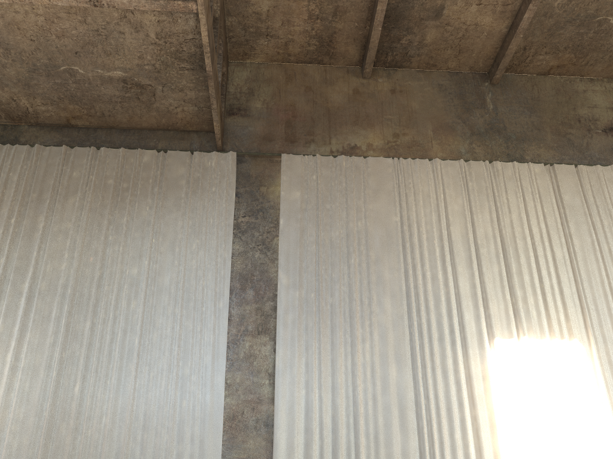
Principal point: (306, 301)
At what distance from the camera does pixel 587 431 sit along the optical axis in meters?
9.52

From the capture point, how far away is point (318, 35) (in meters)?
12.1

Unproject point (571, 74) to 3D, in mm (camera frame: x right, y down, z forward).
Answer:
(6686, -5704, 13248)

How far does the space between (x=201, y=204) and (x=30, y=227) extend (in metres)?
3.38

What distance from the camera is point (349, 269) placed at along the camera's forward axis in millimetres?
10555

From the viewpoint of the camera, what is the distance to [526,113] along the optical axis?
41.7ft

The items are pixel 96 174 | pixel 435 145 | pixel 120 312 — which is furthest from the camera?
pixel 435 145

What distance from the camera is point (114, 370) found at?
9.39 metres

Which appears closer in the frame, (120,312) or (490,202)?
(120,312)

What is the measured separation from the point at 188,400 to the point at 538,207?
27.4 feet

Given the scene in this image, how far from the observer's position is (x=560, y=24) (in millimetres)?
11920

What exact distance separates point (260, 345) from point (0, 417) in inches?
180

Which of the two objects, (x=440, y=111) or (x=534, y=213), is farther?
(x=440, y=111)

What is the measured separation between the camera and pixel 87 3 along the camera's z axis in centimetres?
836

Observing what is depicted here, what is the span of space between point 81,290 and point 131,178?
268 centimetres

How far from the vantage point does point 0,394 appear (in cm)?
910

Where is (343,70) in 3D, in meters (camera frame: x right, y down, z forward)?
(0.92, -5.64, 12.89)

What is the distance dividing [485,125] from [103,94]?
338 inches

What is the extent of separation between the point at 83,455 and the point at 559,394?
851 centimetres

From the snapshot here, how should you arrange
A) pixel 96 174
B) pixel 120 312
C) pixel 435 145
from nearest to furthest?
pixel 120 312 < pixel 96 174 < pixel 435 145

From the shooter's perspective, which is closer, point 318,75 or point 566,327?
point 566,327

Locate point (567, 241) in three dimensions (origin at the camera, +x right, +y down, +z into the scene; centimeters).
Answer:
(551, -125, 1110)

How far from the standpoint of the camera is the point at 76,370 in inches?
369
